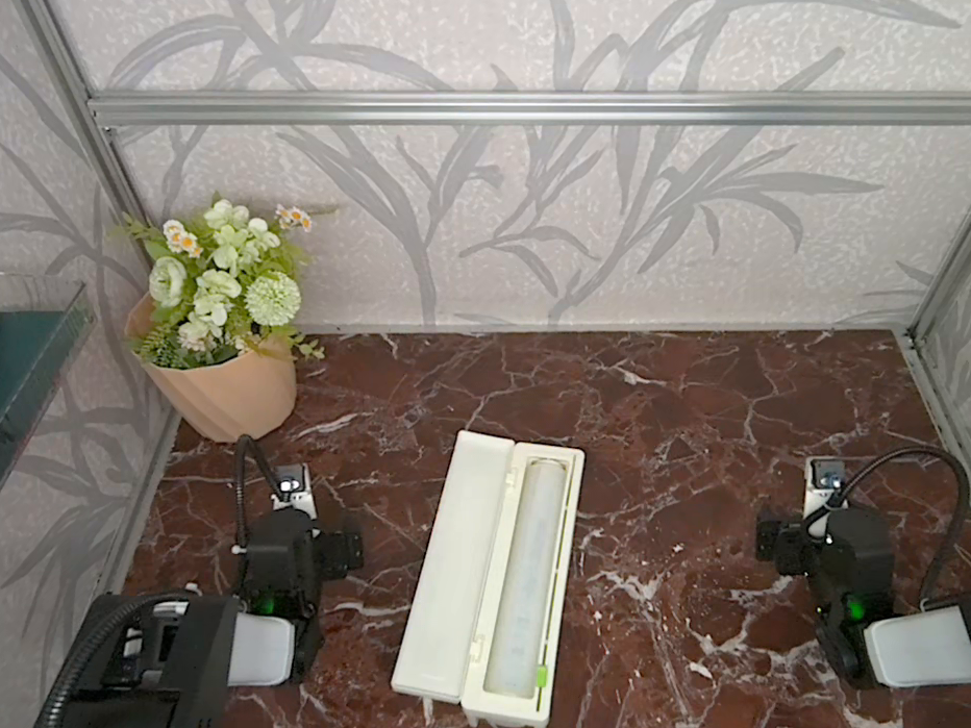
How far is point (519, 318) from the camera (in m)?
1.25
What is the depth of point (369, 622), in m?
0.92
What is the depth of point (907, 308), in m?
1.25
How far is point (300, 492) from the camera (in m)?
0.84
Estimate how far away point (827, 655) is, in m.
0.74
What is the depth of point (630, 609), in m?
0.93
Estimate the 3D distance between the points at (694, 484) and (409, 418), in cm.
41.7
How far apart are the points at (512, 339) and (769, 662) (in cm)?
60.5
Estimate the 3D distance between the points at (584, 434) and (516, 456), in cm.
15.3
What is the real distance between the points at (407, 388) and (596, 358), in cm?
29.6
